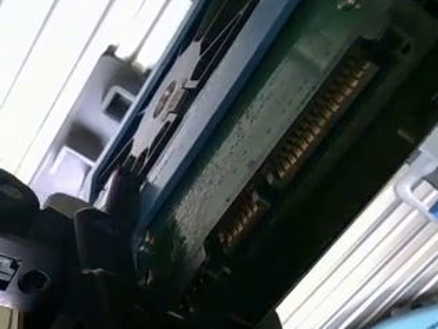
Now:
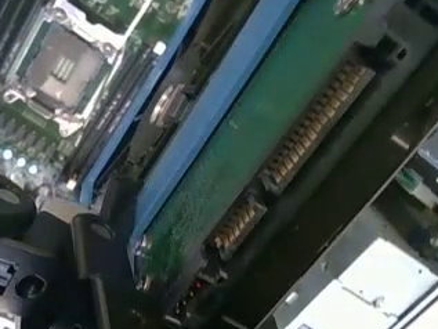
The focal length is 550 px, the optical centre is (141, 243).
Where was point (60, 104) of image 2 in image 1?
out of view
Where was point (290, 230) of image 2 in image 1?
moved
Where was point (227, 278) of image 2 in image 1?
moved
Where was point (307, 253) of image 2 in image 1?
on the gripper
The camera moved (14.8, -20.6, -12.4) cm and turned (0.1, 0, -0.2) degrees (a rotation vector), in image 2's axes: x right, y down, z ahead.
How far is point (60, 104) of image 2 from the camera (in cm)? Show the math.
In image 1: out of view, so can't triangulate
Depth by eye ≈ 48.9 cm
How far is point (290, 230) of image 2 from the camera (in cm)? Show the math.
In image 1: it moved, so can't triangulate
Depth by eye ≈ 10.1 cm
